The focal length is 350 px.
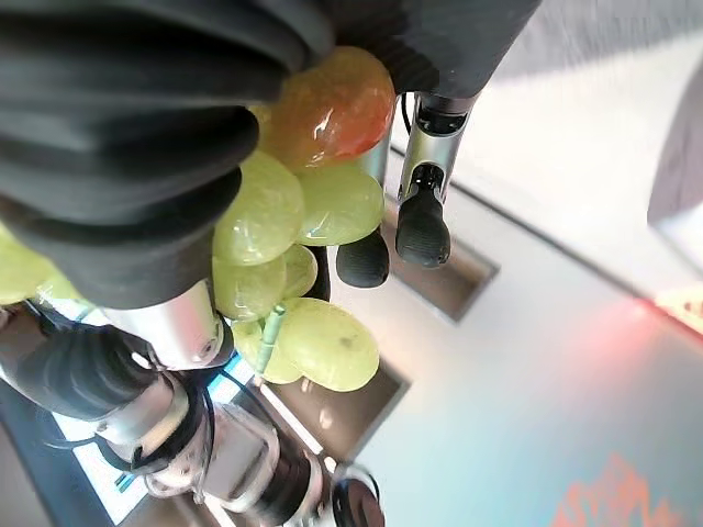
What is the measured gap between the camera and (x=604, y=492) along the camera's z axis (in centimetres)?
106.1

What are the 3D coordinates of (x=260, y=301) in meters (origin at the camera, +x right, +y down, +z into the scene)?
(-0.020, 0.005, 0.098)

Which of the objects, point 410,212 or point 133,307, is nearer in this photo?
point 133,307

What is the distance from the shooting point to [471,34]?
0.08 metres

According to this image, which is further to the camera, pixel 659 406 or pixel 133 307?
pixel 659 406

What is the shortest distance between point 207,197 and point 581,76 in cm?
107.8

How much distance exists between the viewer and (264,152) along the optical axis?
9.4 cm

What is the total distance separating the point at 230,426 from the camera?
257 millimetres

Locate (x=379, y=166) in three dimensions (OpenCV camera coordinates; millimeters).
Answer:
(16, -40, 120)

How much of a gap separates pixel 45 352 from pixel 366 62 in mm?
198

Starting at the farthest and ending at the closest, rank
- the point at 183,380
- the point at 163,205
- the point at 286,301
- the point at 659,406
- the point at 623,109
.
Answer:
the point at 659,406 → the point at 623,109 → the point at 183,380 → the point at 286,301 → the point at 163,205

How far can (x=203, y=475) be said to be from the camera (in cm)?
24.5

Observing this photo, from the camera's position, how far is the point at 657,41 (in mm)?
669

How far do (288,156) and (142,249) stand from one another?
0.167ft

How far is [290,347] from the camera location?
111mm

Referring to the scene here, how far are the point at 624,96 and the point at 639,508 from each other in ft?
3.79

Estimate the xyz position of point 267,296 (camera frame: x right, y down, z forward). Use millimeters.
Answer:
(-19, 4, 99)

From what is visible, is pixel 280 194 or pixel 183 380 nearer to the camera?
pixel 280 194

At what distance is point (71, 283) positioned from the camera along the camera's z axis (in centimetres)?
6.5

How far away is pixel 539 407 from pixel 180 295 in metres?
1.38

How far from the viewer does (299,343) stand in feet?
0.36

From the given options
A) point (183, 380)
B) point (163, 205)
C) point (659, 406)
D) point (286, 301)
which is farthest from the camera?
point (659, 406)

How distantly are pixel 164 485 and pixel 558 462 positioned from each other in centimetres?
128.1
